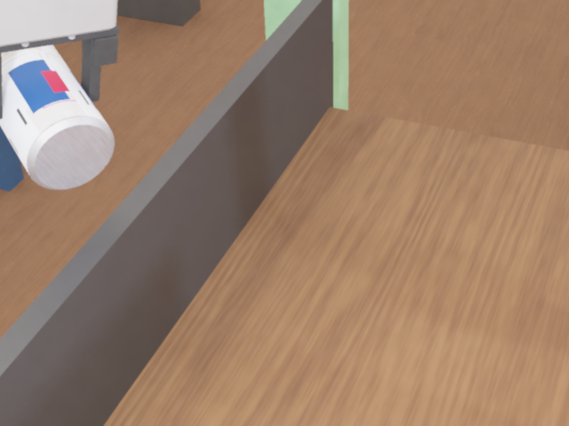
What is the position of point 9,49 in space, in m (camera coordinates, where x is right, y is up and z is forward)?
(-0.190, 0.114, 0.725)

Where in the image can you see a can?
[52,120]

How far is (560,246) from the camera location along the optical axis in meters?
0.975

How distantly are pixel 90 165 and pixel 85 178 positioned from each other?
1.2cm

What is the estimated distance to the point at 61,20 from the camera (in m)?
0.727

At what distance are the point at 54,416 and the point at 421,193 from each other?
18.19 inches

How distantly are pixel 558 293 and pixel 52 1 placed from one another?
0.503 m

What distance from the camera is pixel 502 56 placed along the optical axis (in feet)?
9.140

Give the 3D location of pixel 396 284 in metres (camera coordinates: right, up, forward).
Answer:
(0.102, -0.065, 0.939)

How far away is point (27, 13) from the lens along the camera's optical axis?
2.326 ft

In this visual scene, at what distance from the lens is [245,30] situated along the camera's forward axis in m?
2.950

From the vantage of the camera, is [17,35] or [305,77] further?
[305,77]

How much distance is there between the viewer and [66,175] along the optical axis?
29.82 inches

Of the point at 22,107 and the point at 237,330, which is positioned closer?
the point at 22,107

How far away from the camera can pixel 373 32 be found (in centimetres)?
291.9

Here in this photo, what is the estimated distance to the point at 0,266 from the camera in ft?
7.008

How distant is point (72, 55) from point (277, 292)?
207.0 centimetres

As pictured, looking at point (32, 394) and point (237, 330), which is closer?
point (32, 394)
